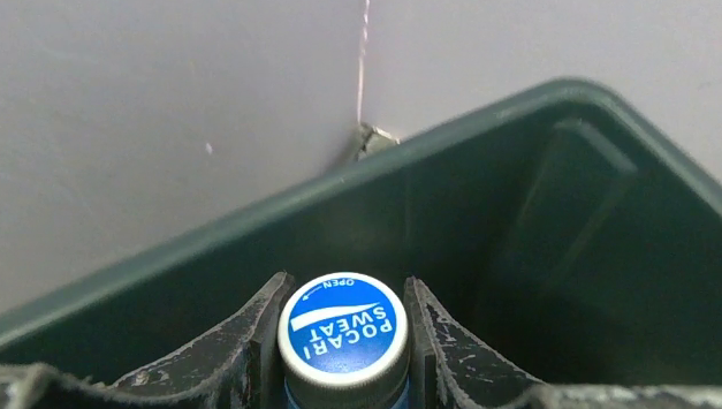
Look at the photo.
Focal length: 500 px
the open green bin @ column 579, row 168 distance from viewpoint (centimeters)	22.0
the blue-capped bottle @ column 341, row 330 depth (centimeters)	9.9
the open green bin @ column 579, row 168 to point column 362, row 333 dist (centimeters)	16.3
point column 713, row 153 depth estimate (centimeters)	42.7
